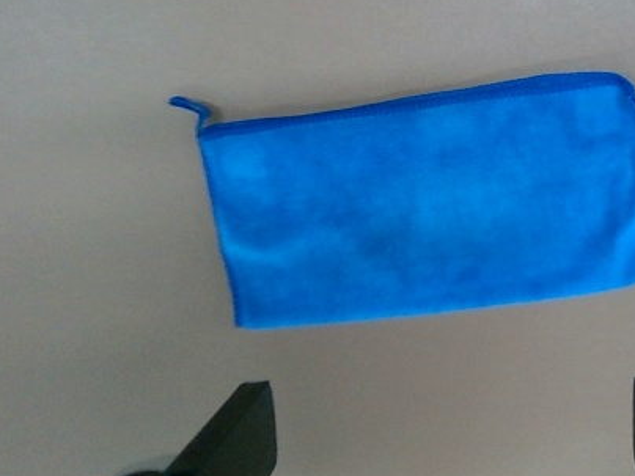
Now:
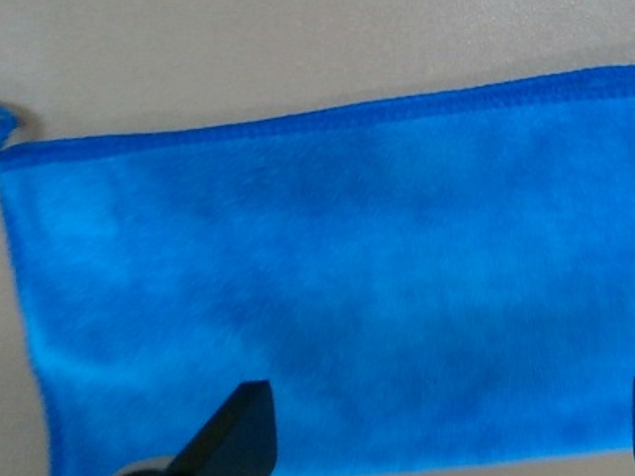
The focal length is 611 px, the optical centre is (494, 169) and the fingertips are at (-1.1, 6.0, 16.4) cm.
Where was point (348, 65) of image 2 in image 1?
[399, 74]
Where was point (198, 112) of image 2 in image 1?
[312, 102]
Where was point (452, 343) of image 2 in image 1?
[462, 237]
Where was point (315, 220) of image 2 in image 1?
[381, 166]
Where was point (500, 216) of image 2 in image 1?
[489, 162]
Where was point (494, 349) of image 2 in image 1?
[487, 240]
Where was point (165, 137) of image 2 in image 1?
[294, 119]
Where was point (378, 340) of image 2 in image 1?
[419, 235]
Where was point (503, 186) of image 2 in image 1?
[491, 144]
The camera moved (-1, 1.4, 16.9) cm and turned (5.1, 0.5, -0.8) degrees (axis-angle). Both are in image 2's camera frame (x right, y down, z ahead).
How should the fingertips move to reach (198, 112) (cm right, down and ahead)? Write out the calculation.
Same point in image 1: (312, 102)
Lens distortion: small
Corrected for the turn = (312, 102) rotated by (-5.1, -0.5, 0.8) degrees = (308, 154)
Disparity in x = 308 - 198 = 110 px
Pixels from centre = 308 - 494 = -186 px
Depth = (focal length * move right - pixels from centre * move ahead) / disparity = (611 * (-1) - (-186) * 16.9) / 110 = (-611 - (-3143.4)) / 110 = 2532.4 / 110 = 23.0 cm
Right of the camera = (x - centre x) * depth / focal length = (198 - 494) * 23.0 / 611 = -11.1 cm
Down from the camera = (y - centre y) * depth / focal length = (112 - 169) * 23.0 / 611 = -2.1 cm
Offset = (right, down, depth) - fingertips = (-11.1, -2.1, 23.0) - (-1.1, 6.0, 16.4) = (-10.0, -8.1, 6.6) cm
Between the fingers? no
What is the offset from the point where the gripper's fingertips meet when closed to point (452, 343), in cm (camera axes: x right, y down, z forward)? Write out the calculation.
Same point in image 1: (462, 237)
Lens distortion: small
Corrected for the turn = (462, 237) rotated by (-5.1, -0.5, 0.8) degrees = (455, 292)
Disparity in y = 292 - 343 = -51 px
Pixels from centre = 292 - 169 = 123 px
Depth = (focal length * move down - pixels from centre * move ahead) / disparity = (611 * 1.4 - 123 * 16.9) / (-51) = (855.4 - 2078.7) / (-51) = -1223.3 / (-51) = 24.0 cm
Right of the camera = (x - centre x) * depth / focal length = (452 - 494) * 24.0 / 611 = -1.6 cm
Down from the camera = (y - centre y) * depth / focal length = (343 - 169) * 24.0 / 611 = 6.8 cm
Offset = (right, down, depth) - fingertips = (-1.6, 6.8, 24.0) - (-1.1, 6.0, 16.4) = (-0.5, 0.8, 7.6) cm
Between the fingers? no
